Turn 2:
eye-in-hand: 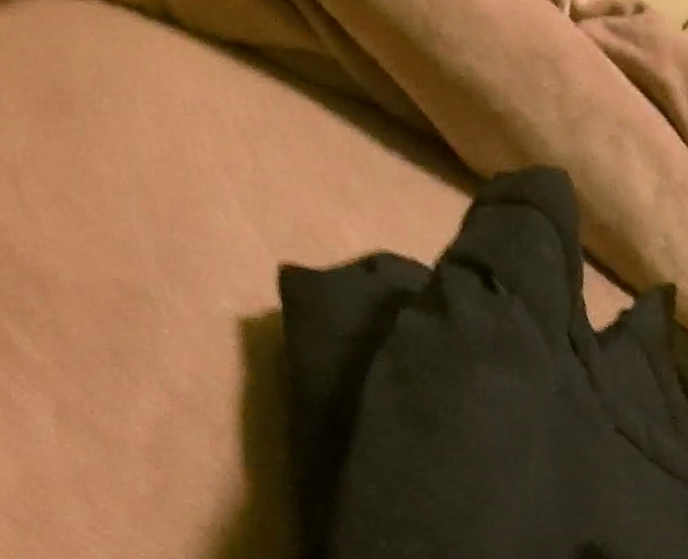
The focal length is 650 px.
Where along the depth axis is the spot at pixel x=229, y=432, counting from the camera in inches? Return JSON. {"value_in": 8.9}
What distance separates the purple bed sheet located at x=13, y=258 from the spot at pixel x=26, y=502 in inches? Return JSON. {"value_in": 4.0}
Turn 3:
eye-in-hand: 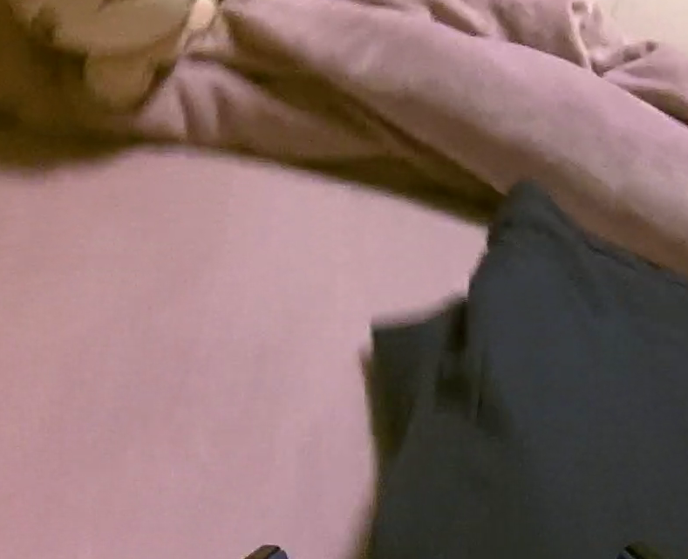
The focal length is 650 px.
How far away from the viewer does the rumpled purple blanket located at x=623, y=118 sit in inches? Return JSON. {"value_in": 17.5}
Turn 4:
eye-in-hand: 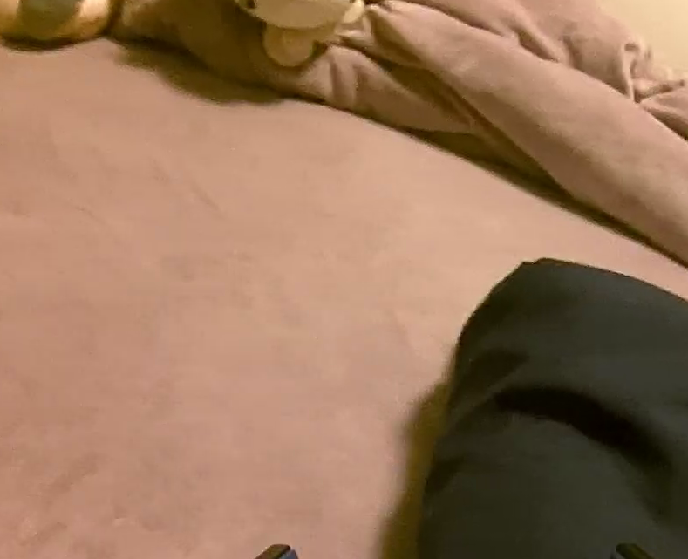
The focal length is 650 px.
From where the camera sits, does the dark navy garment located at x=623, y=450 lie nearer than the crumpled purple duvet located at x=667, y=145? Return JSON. {"value": true}
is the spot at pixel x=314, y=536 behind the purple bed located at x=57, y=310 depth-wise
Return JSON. {"value": false}
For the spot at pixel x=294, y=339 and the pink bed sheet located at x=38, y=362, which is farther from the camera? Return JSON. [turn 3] {"value": "spot at pixel x=294, y=339"}
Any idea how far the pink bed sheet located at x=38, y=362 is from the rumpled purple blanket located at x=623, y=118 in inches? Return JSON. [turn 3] {"value_in": 16.3}
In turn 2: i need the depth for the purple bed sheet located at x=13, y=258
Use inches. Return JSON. {"value_in": 9.3}
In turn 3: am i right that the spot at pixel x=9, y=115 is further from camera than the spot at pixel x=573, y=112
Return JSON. {"value": true}
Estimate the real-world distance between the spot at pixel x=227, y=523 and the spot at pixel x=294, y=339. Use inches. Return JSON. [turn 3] {"value_in": 4.6}
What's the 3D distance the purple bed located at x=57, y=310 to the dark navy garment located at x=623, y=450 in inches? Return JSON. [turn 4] {"value_in": 11.8}
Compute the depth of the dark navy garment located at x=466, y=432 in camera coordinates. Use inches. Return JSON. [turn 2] {"value_in": 5.6}
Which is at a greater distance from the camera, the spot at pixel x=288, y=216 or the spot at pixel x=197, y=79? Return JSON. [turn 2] {"value": "spot at pixel x=197, y=79"}
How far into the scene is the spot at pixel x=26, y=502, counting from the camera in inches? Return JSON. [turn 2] {"value_in": 6.9}
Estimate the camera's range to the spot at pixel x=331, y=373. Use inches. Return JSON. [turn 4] {"value_in": 14.0}
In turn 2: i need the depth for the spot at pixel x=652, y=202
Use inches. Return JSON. {"value_in": 16.1}
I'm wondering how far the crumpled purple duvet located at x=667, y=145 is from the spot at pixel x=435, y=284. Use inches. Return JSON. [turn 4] {"value_in": 13.3}
